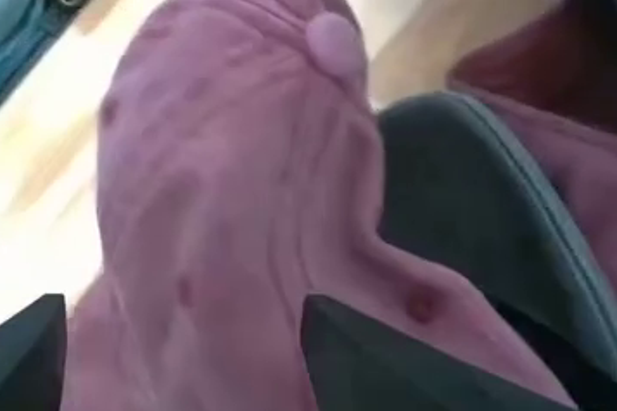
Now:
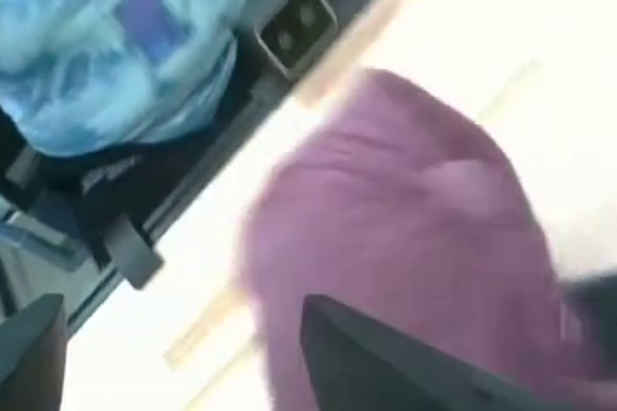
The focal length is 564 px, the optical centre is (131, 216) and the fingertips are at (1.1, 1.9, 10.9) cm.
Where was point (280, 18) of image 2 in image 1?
out of view
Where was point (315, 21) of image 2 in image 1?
out of view
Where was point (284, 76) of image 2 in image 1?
[63, 4]
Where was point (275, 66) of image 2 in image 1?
out of view
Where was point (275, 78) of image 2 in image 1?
[55, 8]
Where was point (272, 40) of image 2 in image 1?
out of view
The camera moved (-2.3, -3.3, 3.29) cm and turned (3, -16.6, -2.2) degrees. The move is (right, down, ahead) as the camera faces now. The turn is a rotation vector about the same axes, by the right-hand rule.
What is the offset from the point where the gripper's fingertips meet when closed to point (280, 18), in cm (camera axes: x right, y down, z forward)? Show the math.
Same point in image 1: out of view, so can't triangulate
Depth ≈ 31.3 cm
Right of the camera = (x - centre x) * depth / focal length = (280 - 131) * 31.3 / 564 = 8.3 cm
Down from the camera = (y - centre y) * depth / focal length = (18 - 216) * 31.3 / 564 = -11.0 cm
Offset = (right, down, depth) - fingertips = (8.3, -11.0, 31.3) - (1.1, 1.9, 10.9) = (7.2, -12.9, 20.4) cm
Between the fingers? no
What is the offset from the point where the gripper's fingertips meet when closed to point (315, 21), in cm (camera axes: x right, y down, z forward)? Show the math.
Same point in image 1: out of view, so can't triangulate
Depth ≈ 32.1 cm
Right of the camera = (x - centre x) * depth / focal length = (315 - 131) * 32.1 / 564 = 10.5 cm
Down from the camera = (y - centre y) * depth / focal length = (21 - 216) * 32.1 / 564 = -11.1 cm
Offset = (right, down, depth) - fingertips = (10.5, -11.1, 32.1) - (1.1, 1.9, 10.9) = (9.4, -13.0, 21.2) cm
Between the fingers? no
